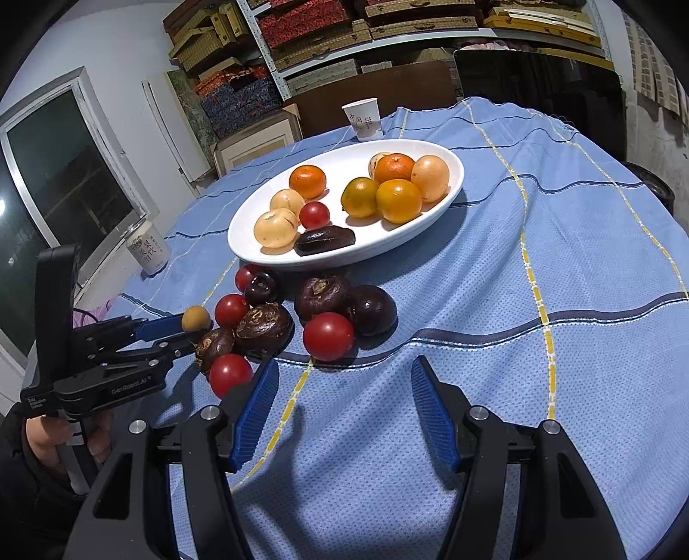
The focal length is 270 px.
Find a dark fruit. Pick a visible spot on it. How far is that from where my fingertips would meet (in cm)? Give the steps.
Where the fingertips would meet: pixel (348, 366), depth ≈ 12.9 cm
Dark fruit: pixel (324, 292), depth ≈ 17.3 cm
Ahead = object depth − fingertip depth = 17.3 − 12.9 = 4.4 cm
Right of the fingertips ≈ -1.6 cm
Down from the fingertips ≈ -3.7 cm
Distance = √(ahead² + right² + down²) = √(4.4² + (-1.6)² + (-3.7)²) = 6.0 cm
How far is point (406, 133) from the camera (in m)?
0.433
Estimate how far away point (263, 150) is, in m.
1.310
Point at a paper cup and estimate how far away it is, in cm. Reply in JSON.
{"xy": [362, 113], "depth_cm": 42.1}
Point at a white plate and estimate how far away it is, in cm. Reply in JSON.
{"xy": [343, 164], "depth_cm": 34.1}
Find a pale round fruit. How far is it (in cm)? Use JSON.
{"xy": [429, 172], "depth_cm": 20.0}
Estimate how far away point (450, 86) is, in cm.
90.8
